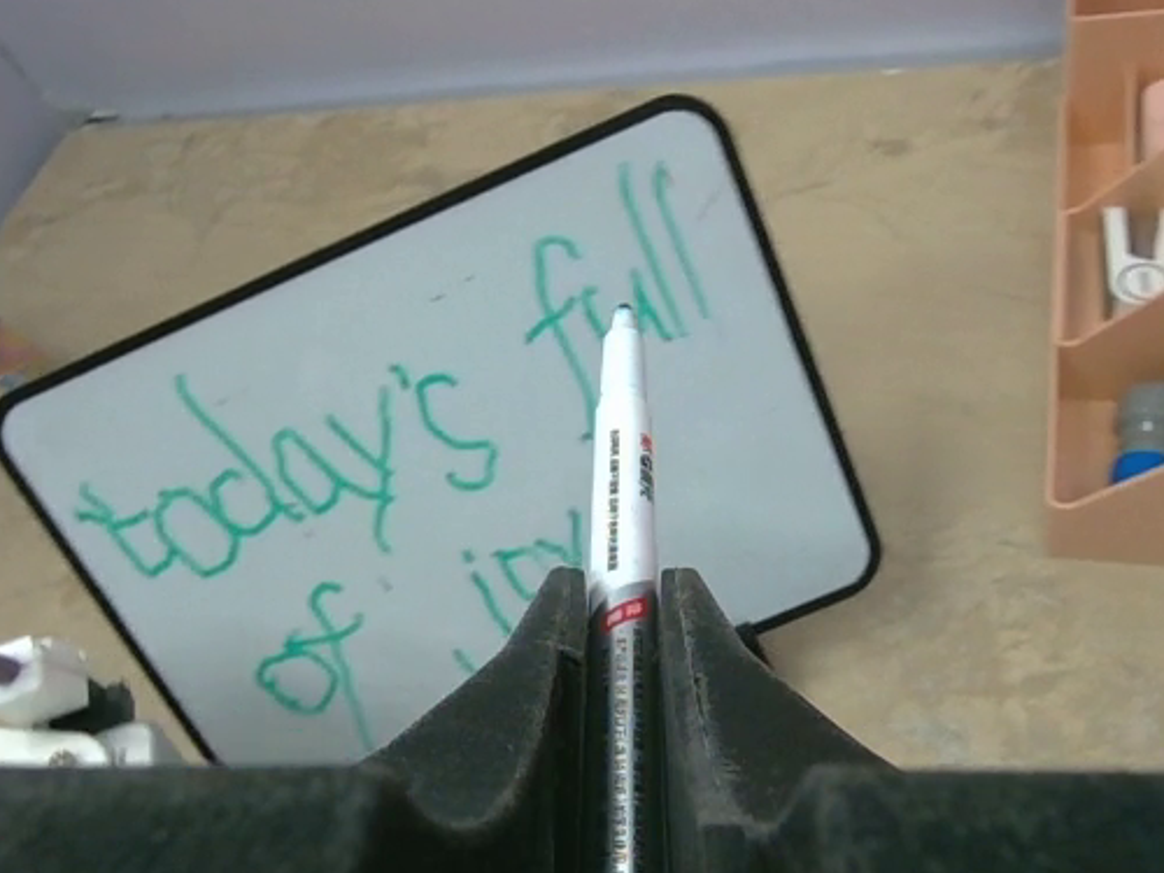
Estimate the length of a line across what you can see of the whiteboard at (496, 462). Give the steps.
Real span ≈ 29.3 cm
Edge pixels: (122, 632), (796, 327)
Apparent span = √((796 - 122)² + (632 - 327)²) = 740 px
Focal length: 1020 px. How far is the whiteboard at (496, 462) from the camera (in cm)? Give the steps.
Distance from the camera = focal length · real span / apparent span = 1020 · 29.3 / 740 = 40.4 cm
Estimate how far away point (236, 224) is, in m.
0.72
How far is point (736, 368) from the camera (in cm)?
38.3
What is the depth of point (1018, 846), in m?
0.03
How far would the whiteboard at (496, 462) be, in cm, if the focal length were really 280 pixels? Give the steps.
Distance from the camera = focal length · real span / apparent span = 280 · 29.3 / 740 = 11.1 cm
